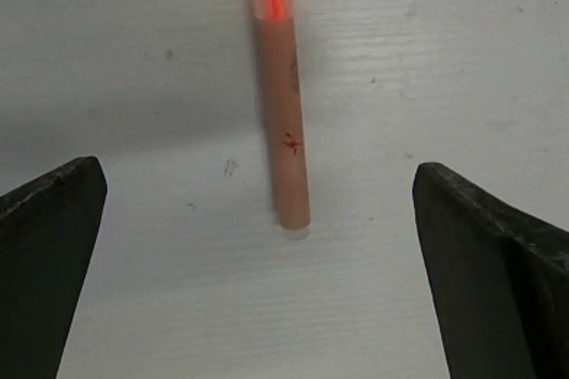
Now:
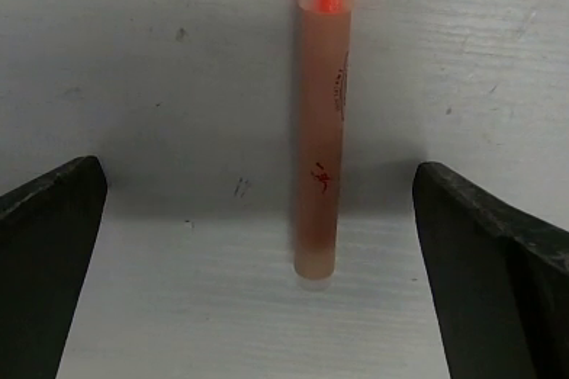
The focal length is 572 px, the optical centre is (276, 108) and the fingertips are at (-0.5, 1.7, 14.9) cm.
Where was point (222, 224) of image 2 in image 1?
[218, 201]
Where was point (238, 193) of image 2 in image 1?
[227, 173]
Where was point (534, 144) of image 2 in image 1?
[437, 95]
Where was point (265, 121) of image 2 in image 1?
[239, 111]
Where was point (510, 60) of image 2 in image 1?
[409, 36]
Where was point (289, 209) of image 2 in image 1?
[269, 179]
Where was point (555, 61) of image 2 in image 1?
[439, 32]
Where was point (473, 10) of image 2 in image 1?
[376, 4]
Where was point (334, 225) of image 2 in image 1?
[305, 182]
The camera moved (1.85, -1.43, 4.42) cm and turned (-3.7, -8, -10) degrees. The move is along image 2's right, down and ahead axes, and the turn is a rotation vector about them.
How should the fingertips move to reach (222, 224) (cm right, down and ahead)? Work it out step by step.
Same point in image 1: (218, 201)
Lens distortion: small
Corrected for the turn = (218, 201) rotated by (3.7, 8, 10) degrees = (286, 159)
Parallax in y = 159 - 224 = -65 px
Pixels from centre = 159 - 108 = 51 px
Depth = (focal length × move down - pixels from centre × move ahead) / parallax = (572 × (-1.43) - 51 × 4.42) / (-65) = (-817.96 - 225.42) / (-65) = -1043.38 / (-65) = 16.1 cm
Right of the camera = (x - centre x) × depth / focal length = (222 - 276) × 16.1 / 572 = -1.5 cm
Down from the camera = (y - centre y) × depth / focal length = (224 - 108) × 16.1 / 572 = 3.3 cm
Offset = (right, down, depth) - fingertips = (-1.5, 3.3, 16.1) - (-0.5, 1.7, 14.9) = (-1.0, 1.6, 1.2) cm
Between the fingers? no
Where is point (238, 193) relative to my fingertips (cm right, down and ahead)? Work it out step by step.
Same point in image 1: (227, 173)
Lens distortion: small
Corrected for the turn = (227, 173) rotated by (3.7, 8, 10) degrees = (299, 133)
Parallax in x = 299 - 238 = 61 px
Pixels from centre = 299 - 276 = 23 px
Depth = (focal length × move right - pixels from centre × move ahead) / parallax = (572 × 1.85 - 23 × 4.42) / 61 = (1058.2 - 101.66) / 61 = 956.54 / 61 = 15.7 cm
Right of the camera = (x - centre x) × depth / focal length = (238 - 276) × 15.7 / 572 = -1.0 cm
Down from the camera = (y - centre y) × depth / focal length = (193 - 108) × 15.7 / 572 = 2.3 cm
Offset = (right, down, depth) - fingertips = (-1.0, 2.3, 15.7) - (-0.5, 1.7, 14.9) = (-0.5, 0.6, 0.8) cm
Between the fingers? maybe
